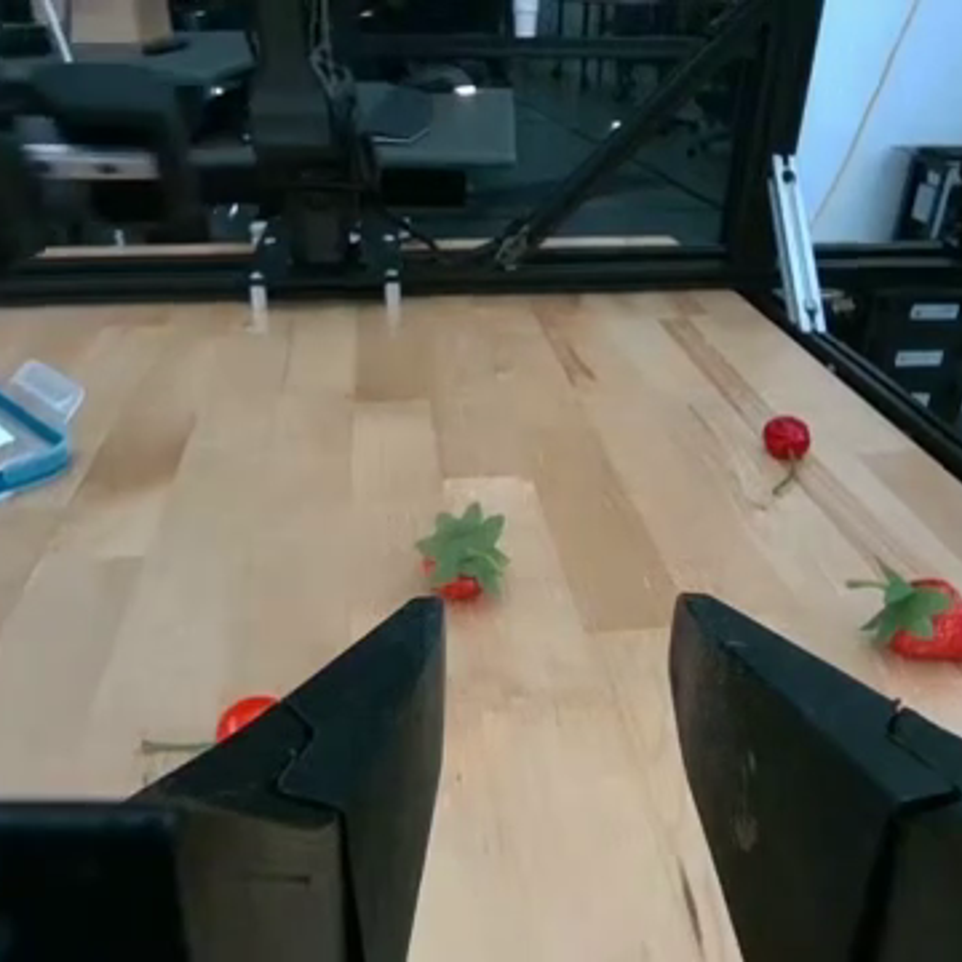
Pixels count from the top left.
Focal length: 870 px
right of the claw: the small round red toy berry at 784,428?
yes
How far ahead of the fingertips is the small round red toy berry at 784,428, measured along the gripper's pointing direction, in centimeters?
37.1 cm
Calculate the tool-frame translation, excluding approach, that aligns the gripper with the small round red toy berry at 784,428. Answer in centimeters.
15.8 cm right, 7.7 cm down
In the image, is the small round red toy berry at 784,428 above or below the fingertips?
above
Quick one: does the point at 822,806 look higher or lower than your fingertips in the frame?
lower
